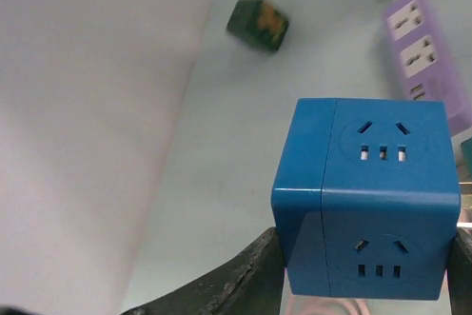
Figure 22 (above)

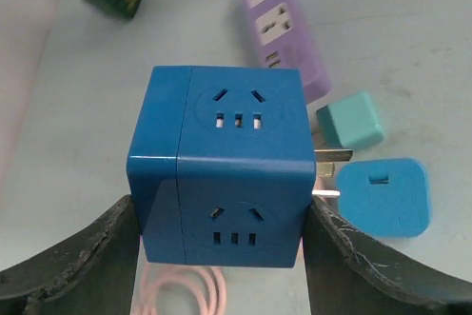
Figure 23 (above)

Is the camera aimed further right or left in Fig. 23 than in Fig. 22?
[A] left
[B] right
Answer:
[B] right
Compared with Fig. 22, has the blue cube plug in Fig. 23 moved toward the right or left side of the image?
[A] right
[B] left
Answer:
[B] left
